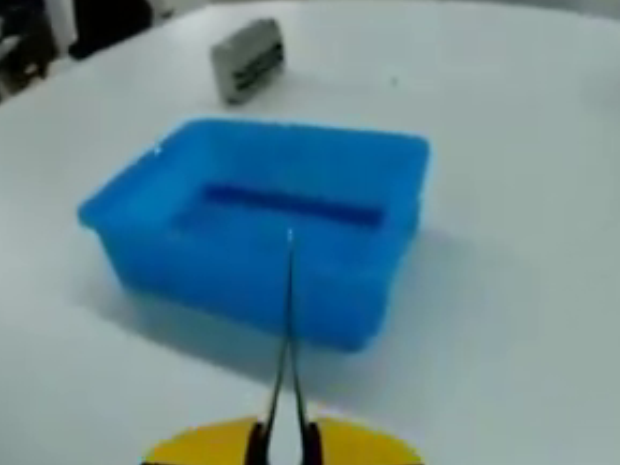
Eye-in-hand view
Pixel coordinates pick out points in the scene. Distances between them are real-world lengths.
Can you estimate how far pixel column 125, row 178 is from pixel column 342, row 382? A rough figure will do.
171 millimetres.
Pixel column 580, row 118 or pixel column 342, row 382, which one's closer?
Pixel column 342, row 382.
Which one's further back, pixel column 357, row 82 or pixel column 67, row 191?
Pixel column 357, row 82.
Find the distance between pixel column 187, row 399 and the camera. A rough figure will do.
197 millimetres.
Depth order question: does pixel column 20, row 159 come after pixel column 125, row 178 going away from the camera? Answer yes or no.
Yes.
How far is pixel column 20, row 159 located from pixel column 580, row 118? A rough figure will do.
607 millimetres.
